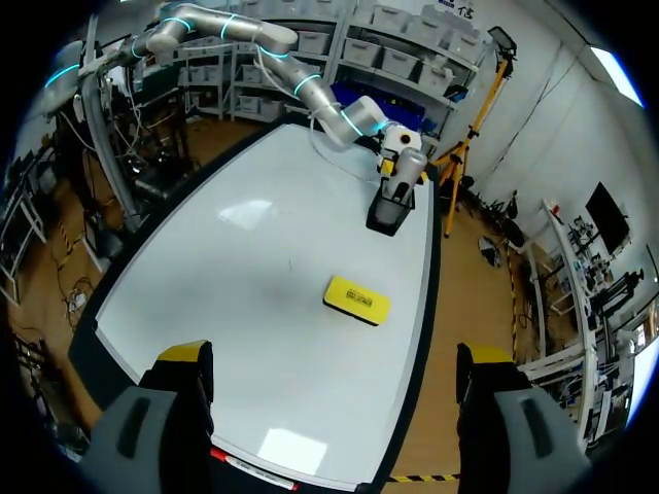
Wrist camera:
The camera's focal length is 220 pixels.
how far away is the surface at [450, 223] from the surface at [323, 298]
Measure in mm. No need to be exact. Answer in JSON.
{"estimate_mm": 1761}
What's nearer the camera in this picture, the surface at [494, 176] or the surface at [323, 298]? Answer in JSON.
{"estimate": "surface at [323, 298]"}
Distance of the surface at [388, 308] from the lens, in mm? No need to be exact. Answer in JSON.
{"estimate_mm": 353}
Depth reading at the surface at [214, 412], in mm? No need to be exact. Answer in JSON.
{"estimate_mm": 219}
